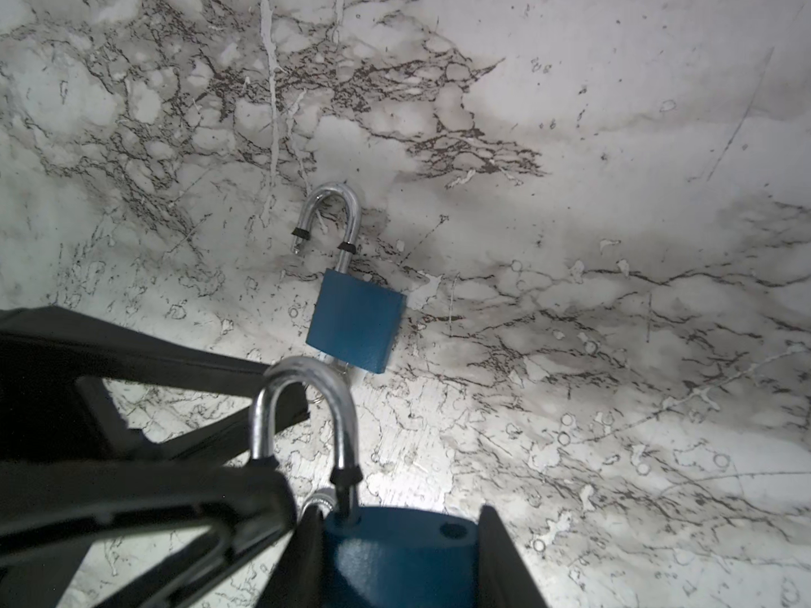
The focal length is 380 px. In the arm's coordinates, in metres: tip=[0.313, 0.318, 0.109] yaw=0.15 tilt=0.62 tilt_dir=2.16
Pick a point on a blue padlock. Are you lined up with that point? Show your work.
Blue padlock: at (397, 580)
Going straight down, the gripper lands at: (403, 529)
Gap right in the image: about 0.002 m
Gap up in the image: about -0.004 m
Image right, in the arm's axes = (cos(yaw), sin(yaw)) = (cos(0.15), sin(0.15)) = (0.989, 0.149)
Image up, in the arm's axes = (-sin(yaw), cos(yaw)) = (-0.149, 0.989)
Move = gap right * image right + gap up * image up = 0.002 * (0.989, 0.149) + (-0.004) * (-0.149, 0.989) = (0.003, -0.004) m
New position = tip + move = (0.313, 0.318) + (0.003, -0.004) = (0.316, 0.314) m
Distance to move = sqrt(0.003^2 + (-0.004)^2) = 0.005 m
Lined up (within 0.02 m)? 0.005 < 0.02, so yes
